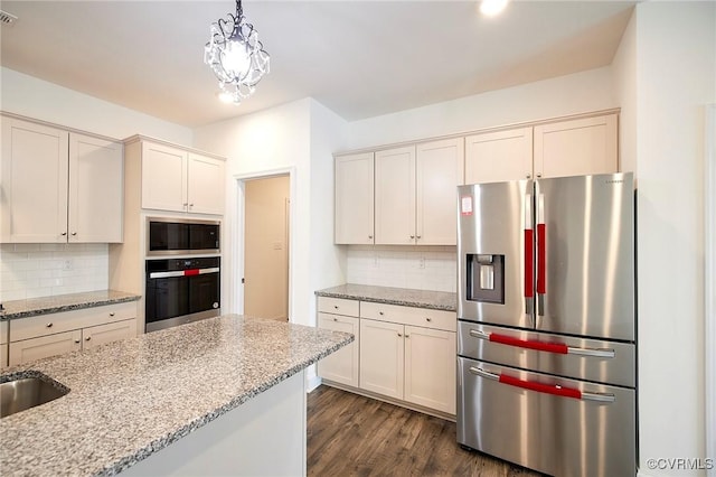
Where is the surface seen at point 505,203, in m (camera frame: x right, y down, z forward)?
(0.95, -0.23, 2.06)

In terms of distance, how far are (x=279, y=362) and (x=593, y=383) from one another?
1808mm

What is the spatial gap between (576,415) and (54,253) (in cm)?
418

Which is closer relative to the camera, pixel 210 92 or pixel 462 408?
pixel 462 408

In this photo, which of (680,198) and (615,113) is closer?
(680,198)

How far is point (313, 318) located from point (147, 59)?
101 inches

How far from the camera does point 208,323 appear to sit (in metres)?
1.90

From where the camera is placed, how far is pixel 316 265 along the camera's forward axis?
3.15 m

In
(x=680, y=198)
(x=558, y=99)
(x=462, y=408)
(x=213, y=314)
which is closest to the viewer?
(x=680, y=198)

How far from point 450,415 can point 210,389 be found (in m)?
2.16

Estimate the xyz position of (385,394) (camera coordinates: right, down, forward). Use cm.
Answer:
(24, 139, 283)

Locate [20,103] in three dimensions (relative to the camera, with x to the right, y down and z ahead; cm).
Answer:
(-280, -112, 265)

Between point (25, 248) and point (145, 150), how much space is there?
48.9 inches

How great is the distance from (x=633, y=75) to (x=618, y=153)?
0.51 metres

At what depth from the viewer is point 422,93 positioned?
304 centimetres

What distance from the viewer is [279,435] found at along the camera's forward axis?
1.45 m

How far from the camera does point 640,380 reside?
5.90 feet

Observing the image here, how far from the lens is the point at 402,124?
11.3ft

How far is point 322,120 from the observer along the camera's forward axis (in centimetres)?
329

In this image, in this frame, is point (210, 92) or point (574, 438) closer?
point (574, 438)

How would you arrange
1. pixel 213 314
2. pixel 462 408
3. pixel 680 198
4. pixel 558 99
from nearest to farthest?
pixel 680 198 < pixel 462 408 < pixel 558 99 < pixel 213 314

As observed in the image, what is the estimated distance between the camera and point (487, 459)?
214 centimetres

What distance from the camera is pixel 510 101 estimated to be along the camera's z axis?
115 inches
